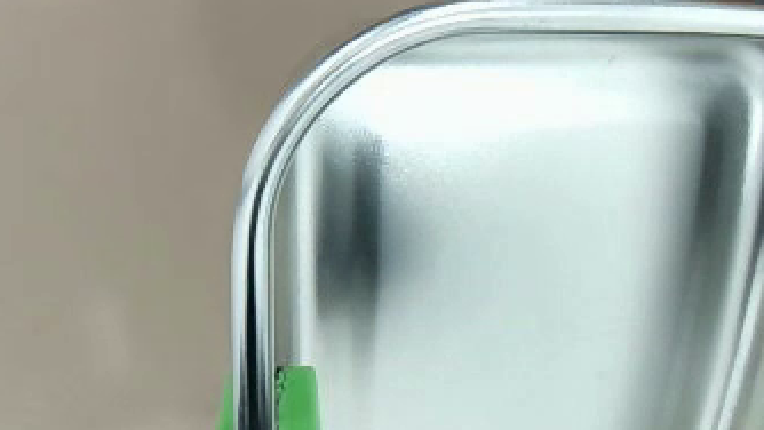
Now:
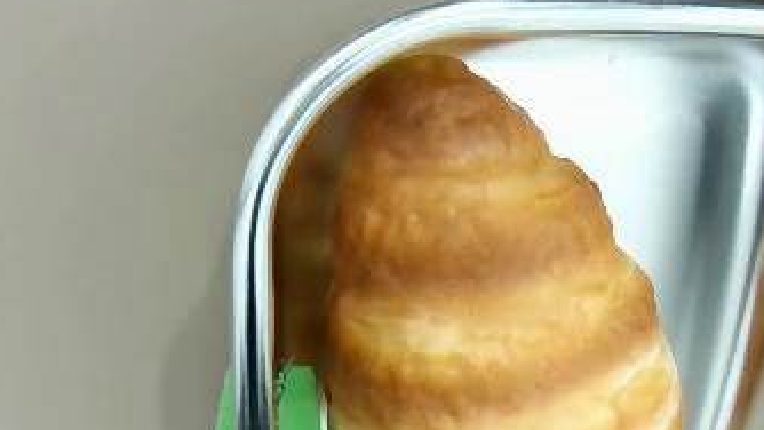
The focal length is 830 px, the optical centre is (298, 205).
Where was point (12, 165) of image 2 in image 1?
out of view
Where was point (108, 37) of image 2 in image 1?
out of view
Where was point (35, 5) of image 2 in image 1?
out of view
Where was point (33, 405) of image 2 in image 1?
[40, 86]
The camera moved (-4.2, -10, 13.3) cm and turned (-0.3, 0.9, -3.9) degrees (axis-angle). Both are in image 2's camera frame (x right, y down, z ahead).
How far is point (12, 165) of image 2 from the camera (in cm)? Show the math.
Match in image 1: out of view, so can't triangulate
Estimated depth ≈ 16.2 cm
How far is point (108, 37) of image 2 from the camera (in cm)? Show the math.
Match in image 1: out of view, so can't triangulate
Estimated depth ≈ 15.7 cm
